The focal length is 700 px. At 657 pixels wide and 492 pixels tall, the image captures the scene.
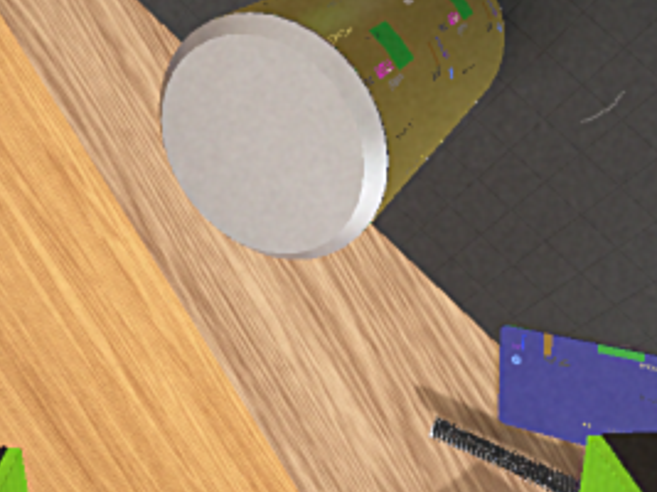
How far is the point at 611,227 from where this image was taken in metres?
0.27

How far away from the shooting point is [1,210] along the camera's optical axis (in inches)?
57.33

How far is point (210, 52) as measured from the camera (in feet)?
0.53

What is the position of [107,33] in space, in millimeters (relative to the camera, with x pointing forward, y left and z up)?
(332, 111, 106)

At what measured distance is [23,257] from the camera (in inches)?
58.98

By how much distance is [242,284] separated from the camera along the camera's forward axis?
1.223 feet

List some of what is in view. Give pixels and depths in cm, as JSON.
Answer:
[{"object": "card", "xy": [616, 394], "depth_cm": 30.3}, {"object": "bolt", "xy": [508, 458], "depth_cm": 33.2}, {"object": "can", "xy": [328, 97], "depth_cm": 15.5}]

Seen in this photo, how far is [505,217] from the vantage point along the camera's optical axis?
11.30 inches

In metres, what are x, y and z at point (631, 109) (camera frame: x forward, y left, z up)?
(0.247, -0.103, 0.047)

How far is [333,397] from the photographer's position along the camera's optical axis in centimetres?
38.2

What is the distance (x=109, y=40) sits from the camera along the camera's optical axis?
1.096ft
